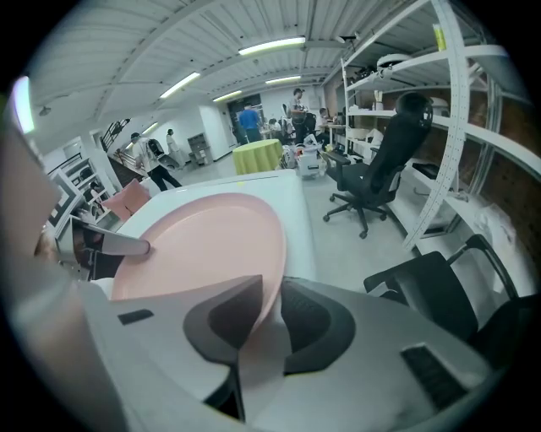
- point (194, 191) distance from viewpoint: 37.6 cm
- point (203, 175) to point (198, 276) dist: 428.1 cm
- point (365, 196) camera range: 81.6 cm
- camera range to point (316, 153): 177.2 cm
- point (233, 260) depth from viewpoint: 13.1 cm
